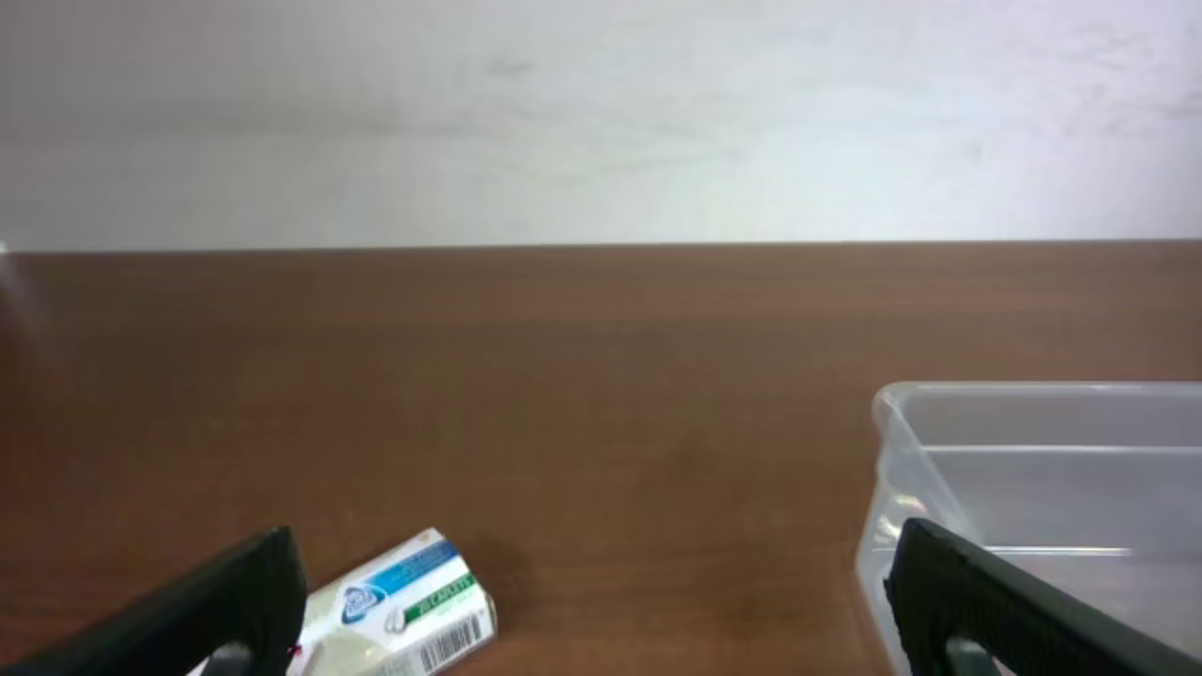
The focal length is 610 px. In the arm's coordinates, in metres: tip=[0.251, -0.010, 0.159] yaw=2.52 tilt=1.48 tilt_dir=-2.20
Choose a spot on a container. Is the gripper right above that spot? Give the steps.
Container: at (1048, 466)
Going straight down, the gripper lands: below the image
Offset right in the image ≈ 0.207 m
Offset up in the image ≈ 0.142 m
Image right, in the arm's axes = (cos(yaw), sin(yaw)) = (cos(2.52), sin(2.52)) = (-0.813, 0.582)
Image up, in the arm's axes = (-sin(yaw), cos(yaw)) = (-0.582, -0.813)
Move = offset right × image right + offset up × image up = 0.207 × (-0.813, 0.582) + 0.142 × (-0.582, -0.813) = (-0.251, 0.005) m
New position = tip + move = (0.251, -0.010) + (-0.251, 0.005) = (0.000, -0.005) m
Length of the move = √((-0.251)² + 0.005²) = 0.251 m
Lined up (within 0.02 m)? 0.251 ≥ 0.02, so no
